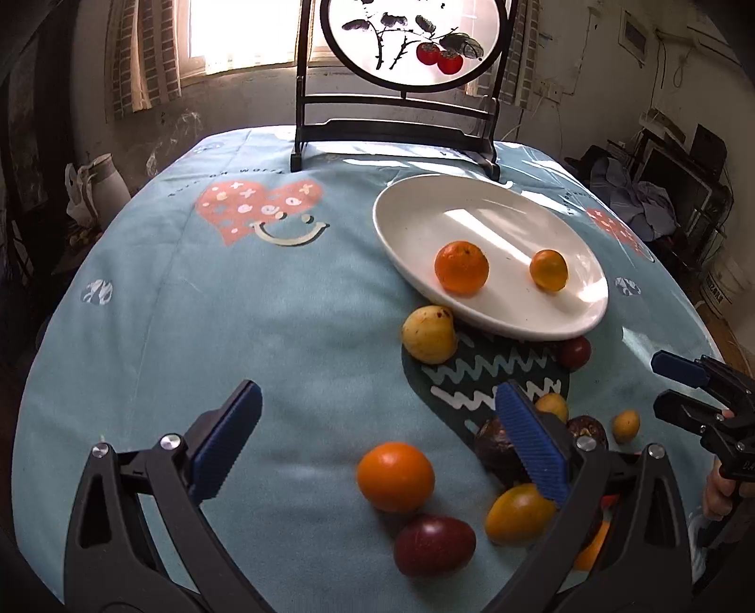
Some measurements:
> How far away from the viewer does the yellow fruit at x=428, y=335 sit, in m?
0.180
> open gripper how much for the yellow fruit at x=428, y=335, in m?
0.035
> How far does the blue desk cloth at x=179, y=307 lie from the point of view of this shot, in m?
0.194
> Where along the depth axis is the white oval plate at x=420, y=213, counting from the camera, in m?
0.314
